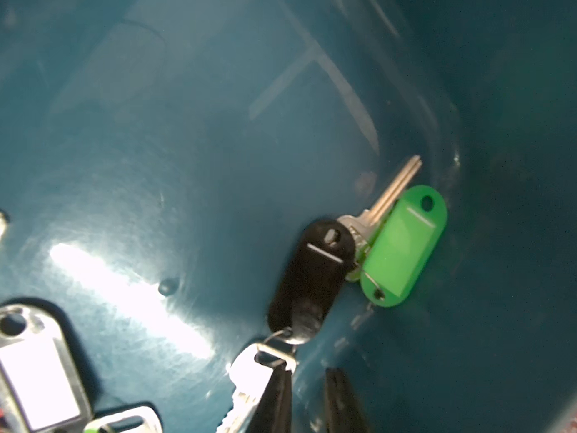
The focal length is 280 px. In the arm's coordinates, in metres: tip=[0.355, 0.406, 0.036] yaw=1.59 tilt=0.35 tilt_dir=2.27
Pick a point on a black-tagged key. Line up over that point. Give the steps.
Black-tagged key: at (323, 261)
Going straight down, the gripper lands at: (296, 344)
Offset right in the picture ≈ 0.010 m
Offset up in the picture ≈ 0.033 m
Picture right, in the arm's axes = (cos(yaw), sin(yaw)) = (cos(1.59), sin(1.59)) = (-0.019, 1.000)
Picture up, in the arm's axes = (-sin(yaw), cos(yaw)) = (-1.000, -0.019)
Move = offset right * picture right + offset up * picture up = 0.010 * (-0.019, 1.000) + 0.033 * (-1.000, -0.019) = (-0.033, 0.009) m
New position = tip + move = (0.355, 0.406) + (-0.033, 0.009) = (0.322, 0.415) m
Distance to move = sqrt((-0.033)^2 + 0.009^2) = 0.034 m
Already lined up (within 0.02 m)? 0.034 >= 0.02, so no
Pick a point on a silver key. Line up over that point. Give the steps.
Silver key: at (251, 375)
Going straight down, the gripper lands at: (296, 344)
Offset right in the picture ≈ -0.018 m
Offset up in the picture ≈ -0.012 m
Picture right, in the arm's axes = (cos(yaw), sin(yaw)) = (cos(1.59), sin(1.59)) = (-0.019, 1.000)
Picture up, in the arm's axes = (-sin(yaw), cos(yaw)) = (-1.000, -0.019)
Move = offset right * picture right + offset up * picture up = -0.018 * (-0.019, 1.000) + (-0.012) * (-1.000, -0.019) = (0.012, -0.018) m
New position = tip + move = (0.355, 0.406) + (0.012, -0.018) = (0.367, 0.388) m
Distance to move = sqrt(0.012^2 + (-0.018)^2) = 0.022 m
Already lined up (within 0.02 m)? 0.022 >= 0.02, so no
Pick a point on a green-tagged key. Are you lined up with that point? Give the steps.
Green-tagged key: at (414, 226)
Going straight down, the gripper lands at: (296, 344)
Offset right in the picture ≈ 0.048 m
Offset up in the picture ≈ 0.043 m
Picture right, in the arm's axes = (cos(yaw), sin(yaw)) = (cos(1.59), sin(1.59)) = (-0.019, 1.000)
Picture up, in the arm's axes = (-sin(yaw), cos(yaw)) = (-1.000, -0.019)
Move = offset right * picture right + offset up * picture up = 0.048 * (-0.019, 1.000) + 0.043 * (-1.000, -0.019) = (-0.044, 0.047) m
New position = tip + move = (0.355, 0.406) + (-0.044, 0.047) = (0.311, 0.453) m
Distance to move = sqrt((-0.044)^2 + 0.047^2) = 0.064 m
Lined up (within 0.02 m)? 0.064 >= 0.02, so no
